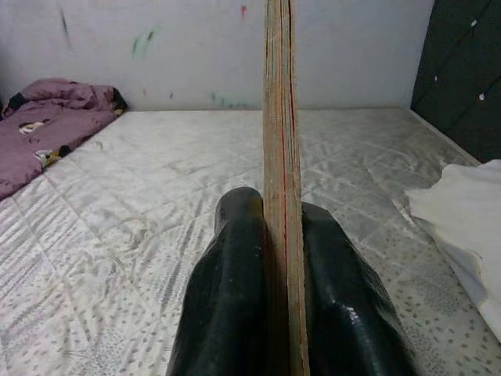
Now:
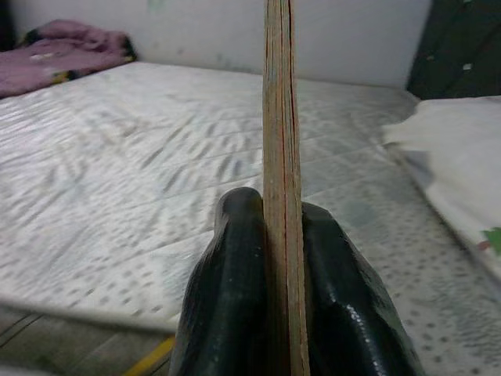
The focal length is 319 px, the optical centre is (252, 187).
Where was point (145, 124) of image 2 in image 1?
[153, 224]
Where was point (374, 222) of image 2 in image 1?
[427, 357]
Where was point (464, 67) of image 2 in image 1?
[478, 98]
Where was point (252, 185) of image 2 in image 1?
hidden
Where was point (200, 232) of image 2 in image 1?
out of view
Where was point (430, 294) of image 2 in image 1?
out of view
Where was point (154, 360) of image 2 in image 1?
out of view
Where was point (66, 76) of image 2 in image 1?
[59, 154]
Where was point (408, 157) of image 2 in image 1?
[444, 247]
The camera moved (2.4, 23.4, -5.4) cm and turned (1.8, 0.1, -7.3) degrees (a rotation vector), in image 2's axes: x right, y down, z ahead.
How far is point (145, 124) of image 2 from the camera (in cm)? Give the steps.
Match in image 1: (153, 224)
Lens distortion: small
Without the rotation = (153, 224) rotated by (-1.8, -0.1, 7.3) degrees = (147, 221)
Disparity in y = 221 - 124 = 97 px
Pixels from centre = 221 - 187 = 34 px
Depth = (focal length · move down - pixels from centre · move ahead) / disparity = (319 · 23.4 - 34 · (-5.4)) / 97 = (7464.6 - (-183.6)) / 97 = 7648.2 / 97 = 78.8 cm
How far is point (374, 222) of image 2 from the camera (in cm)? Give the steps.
Match in image 1: (427, 357)
Lens distortion: small
Without the rotation = (427, 357) rotated by (-1.8, -0.1, 7.3) degrees = (405, 391)
Disparity in y = 391 - 222 = 169 px
Pixels from centre = 391 - 187 = 204 px
Depth = (focal length · move down - pixels from centre · move ahead) / disparity = (319 · 23.4 - 204 · (-5.4)) / 169 = (7464.6 - (-1101.6)) / 169 = 8566.2 / 169 = 50.7 cm
